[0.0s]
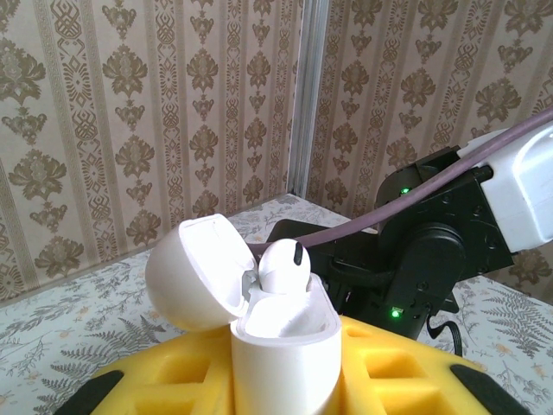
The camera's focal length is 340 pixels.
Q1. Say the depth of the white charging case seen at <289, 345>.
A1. Approximately 5.6 cm

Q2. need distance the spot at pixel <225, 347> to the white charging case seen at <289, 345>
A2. Approximately 2.2 cm

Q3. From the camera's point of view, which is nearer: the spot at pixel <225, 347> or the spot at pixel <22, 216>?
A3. The spot at pixel <225, 347>

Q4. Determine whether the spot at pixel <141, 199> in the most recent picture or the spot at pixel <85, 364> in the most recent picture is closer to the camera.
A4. The spot at pixel <85, 364> in the most recent picture

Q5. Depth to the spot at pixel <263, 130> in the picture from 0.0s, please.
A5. Approximately 77.2 cm

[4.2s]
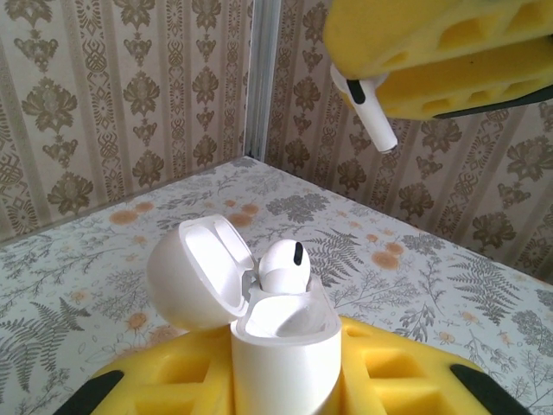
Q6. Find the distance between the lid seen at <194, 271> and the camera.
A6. Approximately 5.5 cm

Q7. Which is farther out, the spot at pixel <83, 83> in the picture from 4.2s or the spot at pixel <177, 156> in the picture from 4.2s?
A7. The spot at pixel <177, 156> in the picture from 4.2s

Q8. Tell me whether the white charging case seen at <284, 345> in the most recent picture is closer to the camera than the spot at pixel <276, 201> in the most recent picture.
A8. Yep

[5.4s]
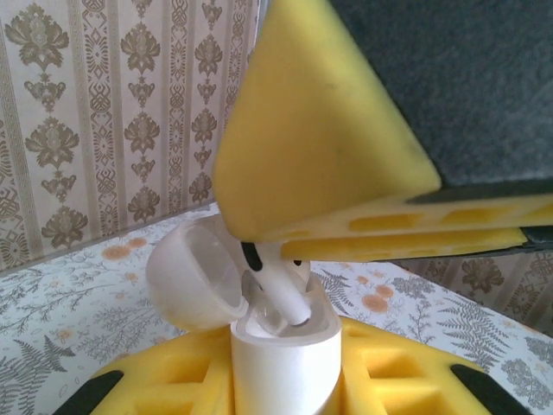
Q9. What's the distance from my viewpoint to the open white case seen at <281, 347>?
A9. Approximately 5.6 cm

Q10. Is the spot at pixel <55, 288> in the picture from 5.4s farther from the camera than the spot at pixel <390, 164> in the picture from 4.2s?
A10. Nope

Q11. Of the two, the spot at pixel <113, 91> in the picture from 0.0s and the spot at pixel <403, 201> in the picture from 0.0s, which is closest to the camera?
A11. The spot at pixel <403, 201> in the picture from 0.0s

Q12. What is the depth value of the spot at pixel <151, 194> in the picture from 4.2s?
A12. Approximately 59.4 cm

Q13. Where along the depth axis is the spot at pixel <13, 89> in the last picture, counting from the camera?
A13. Approximately 41.6 cm

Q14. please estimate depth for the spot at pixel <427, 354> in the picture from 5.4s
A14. Approximately 6.8 cm

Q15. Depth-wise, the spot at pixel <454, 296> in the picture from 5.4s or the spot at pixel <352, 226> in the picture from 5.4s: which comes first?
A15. The spot at pixel <352, 226> in the picture from 5.4s

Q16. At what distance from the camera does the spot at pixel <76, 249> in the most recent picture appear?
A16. Approximately 53.8 cm

